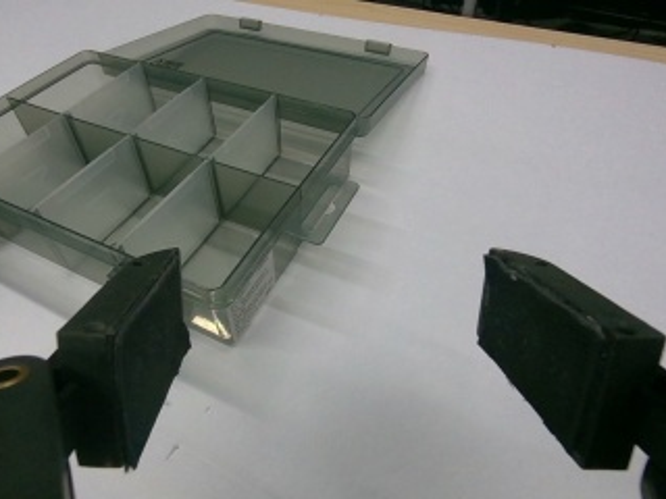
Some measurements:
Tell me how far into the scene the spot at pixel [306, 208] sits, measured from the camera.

Around 7.7 in.

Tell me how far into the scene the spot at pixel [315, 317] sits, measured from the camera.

Around 7.9 in.

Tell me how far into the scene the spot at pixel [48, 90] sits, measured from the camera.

Around 10.6 in.

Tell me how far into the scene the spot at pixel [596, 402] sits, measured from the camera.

Around 2.8 in.

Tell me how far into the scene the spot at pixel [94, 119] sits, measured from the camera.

Around 9.9 in.

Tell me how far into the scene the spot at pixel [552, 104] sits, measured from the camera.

Around 12.5 in.

